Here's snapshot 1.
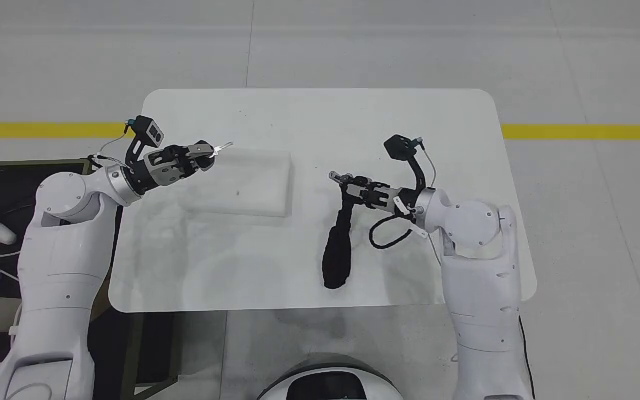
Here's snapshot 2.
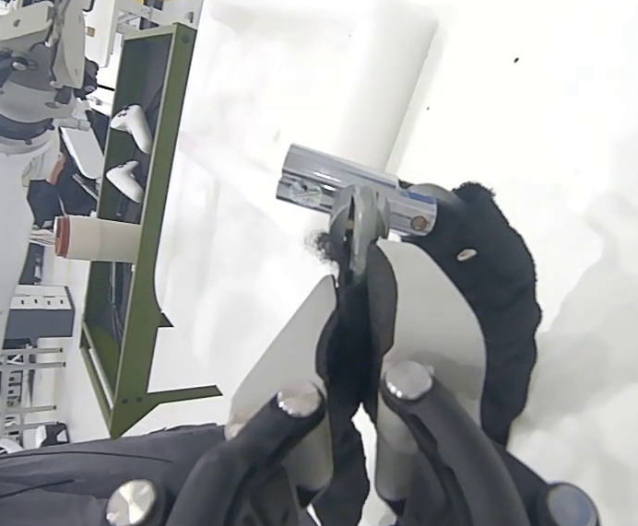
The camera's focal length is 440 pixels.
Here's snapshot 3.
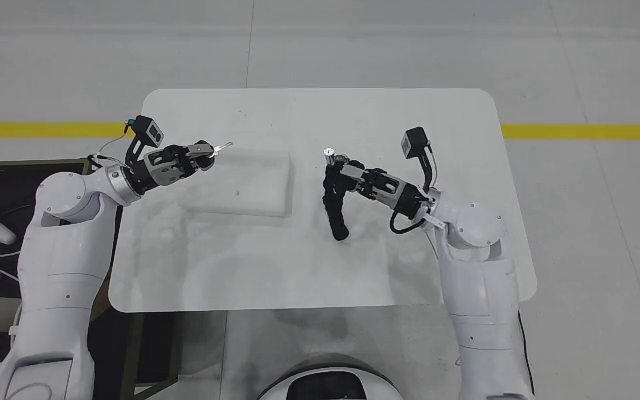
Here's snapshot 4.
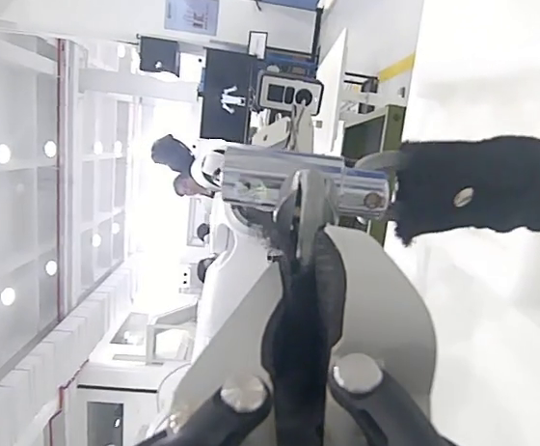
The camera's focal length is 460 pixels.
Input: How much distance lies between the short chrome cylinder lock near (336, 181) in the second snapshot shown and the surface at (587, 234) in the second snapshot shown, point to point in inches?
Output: About 5.2 inches
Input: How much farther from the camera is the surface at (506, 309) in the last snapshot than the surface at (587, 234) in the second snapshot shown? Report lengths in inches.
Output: 6.1 inches
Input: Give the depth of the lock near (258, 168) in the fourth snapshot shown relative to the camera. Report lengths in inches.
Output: About 5.6 inches
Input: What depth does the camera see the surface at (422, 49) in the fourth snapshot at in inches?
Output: About 23.7 inches
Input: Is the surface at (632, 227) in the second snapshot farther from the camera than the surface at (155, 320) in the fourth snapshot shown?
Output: Nope
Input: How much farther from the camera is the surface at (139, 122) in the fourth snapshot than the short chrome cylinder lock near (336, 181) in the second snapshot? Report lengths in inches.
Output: 250.1 inches
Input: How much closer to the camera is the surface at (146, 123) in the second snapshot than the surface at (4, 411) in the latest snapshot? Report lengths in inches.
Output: 148.5 inches
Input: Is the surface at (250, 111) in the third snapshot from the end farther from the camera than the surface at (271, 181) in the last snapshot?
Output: Yep
